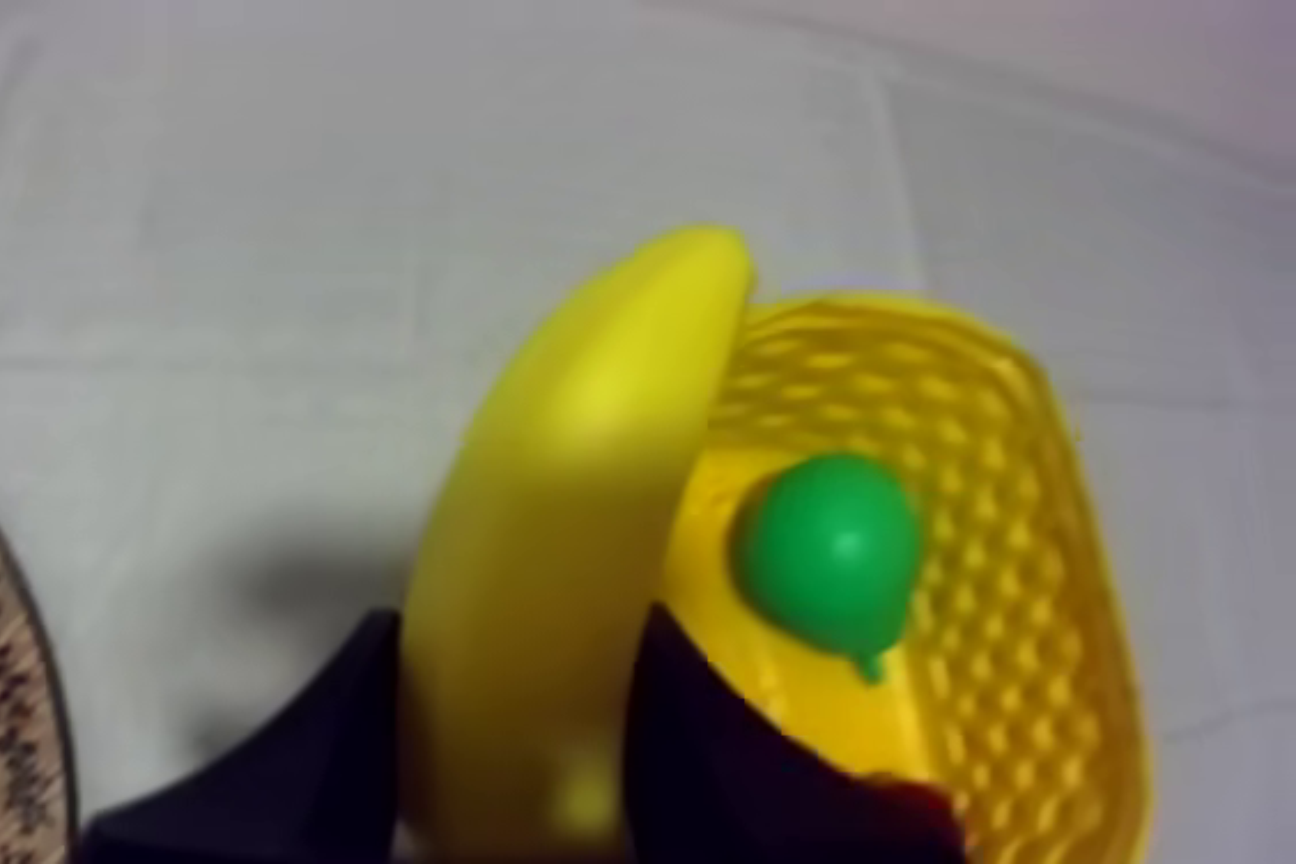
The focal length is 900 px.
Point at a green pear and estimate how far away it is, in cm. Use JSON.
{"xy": [828, 548], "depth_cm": 28.8}
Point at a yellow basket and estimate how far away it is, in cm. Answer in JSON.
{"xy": [1016, 598], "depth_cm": 28.3}
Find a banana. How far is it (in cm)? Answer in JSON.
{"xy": [580, 460], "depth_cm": 10.5}
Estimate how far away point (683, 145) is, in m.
0.397
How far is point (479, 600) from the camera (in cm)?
10.5
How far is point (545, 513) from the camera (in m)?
0.105
